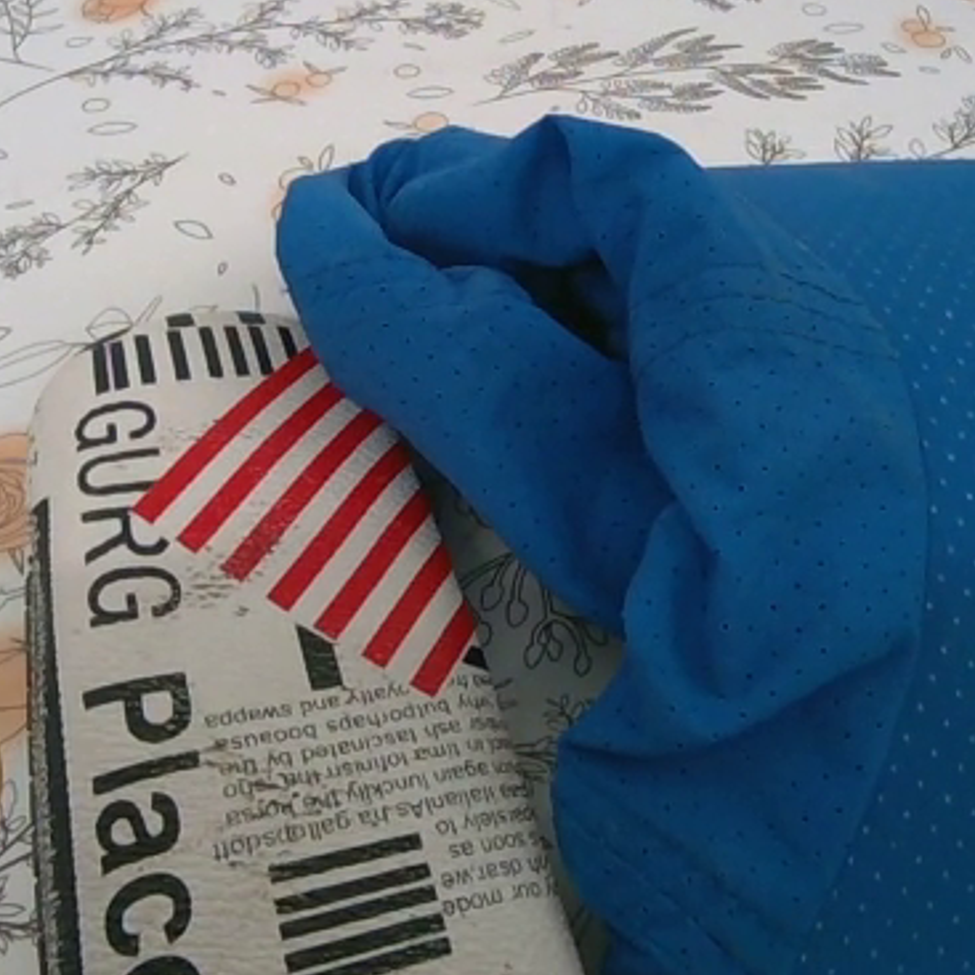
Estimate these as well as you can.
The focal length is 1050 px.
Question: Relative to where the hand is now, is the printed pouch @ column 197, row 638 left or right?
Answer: Left.

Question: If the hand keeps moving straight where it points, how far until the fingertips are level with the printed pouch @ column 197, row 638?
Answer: About 39 mm.

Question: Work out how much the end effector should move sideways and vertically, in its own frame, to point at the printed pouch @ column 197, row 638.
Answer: Left 44 mm, then down 26 mm.

